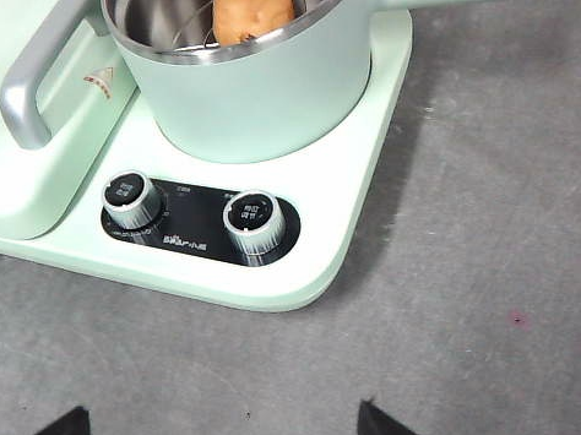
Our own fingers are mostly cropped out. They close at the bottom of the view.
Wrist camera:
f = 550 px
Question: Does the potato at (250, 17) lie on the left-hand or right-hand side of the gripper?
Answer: right

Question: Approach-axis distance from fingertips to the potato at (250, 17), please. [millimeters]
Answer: 259

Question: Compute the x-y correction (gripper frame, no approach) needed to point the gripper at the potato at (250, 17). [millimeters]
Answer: right by 17, then up by 104

